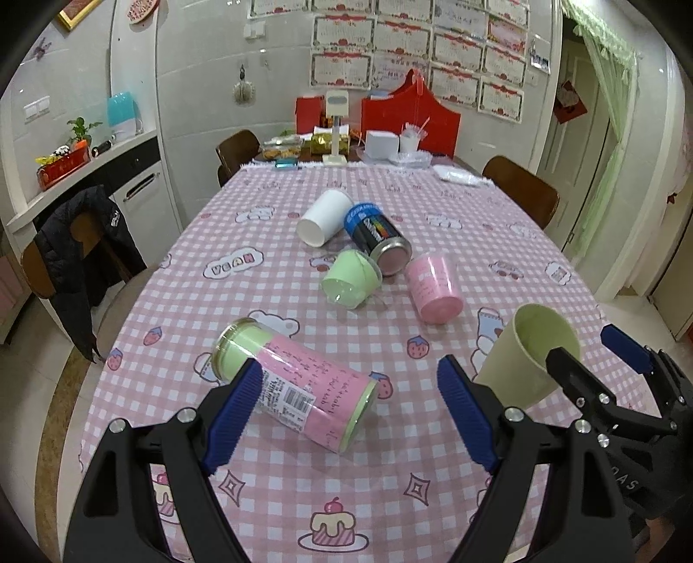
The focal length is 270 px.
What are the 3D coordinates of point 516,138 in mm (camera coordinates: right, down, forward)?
(917, -830, 1075)

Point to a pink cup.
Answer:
[433,288]

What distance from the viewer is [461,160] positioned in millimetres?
968

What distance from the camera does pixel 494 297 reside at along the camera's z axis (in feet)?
1.170

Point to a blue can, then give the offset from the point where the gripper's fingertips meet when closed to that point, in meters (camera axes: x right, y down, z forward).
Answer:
[377,236], offset (0.037, -0.103, 0.209)

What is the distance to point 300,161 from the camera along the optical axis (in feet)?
2.458

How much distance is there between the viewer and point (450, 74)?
0.885m

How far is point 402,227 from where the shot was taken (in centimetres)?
48.3

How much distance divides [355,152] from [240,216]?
55.6cm

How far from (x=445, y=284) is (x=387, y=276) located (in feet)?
0.335

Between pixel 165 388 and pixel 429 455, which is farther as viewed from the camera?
pixel 165 388

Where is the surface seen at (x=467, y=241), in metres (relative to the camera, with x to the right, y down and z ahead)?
(0.224, -0.092, 0.467)

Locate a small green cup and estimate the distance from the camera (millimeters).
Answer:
[351,284], 294 millimeters

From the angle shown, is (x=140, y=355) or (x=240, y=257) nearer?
(x=140, y=355)

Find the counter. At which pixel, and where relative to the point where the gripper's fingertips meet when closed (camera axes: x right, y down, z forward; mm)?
[269, 312], offset (-96, -7, 184)

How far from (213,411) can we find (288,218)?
17.75 inches

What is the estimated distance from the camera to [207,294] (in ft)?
1.075

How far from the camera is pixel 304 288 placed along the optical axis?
0.349 meters

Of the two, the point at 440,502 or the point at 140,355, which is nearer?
the point at 440,502

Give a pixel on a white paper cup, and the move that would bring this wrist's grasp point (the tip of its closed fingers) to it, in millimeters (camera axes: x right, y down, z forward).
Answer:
[325,217], offset (-35, -145, 263)

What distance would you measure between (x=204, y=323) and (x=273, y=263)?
0.137m

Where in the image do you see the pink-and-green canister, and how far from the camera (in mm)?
(299, 386), 179 mm

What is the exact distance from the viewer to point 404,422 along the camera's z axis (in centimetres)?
22.4
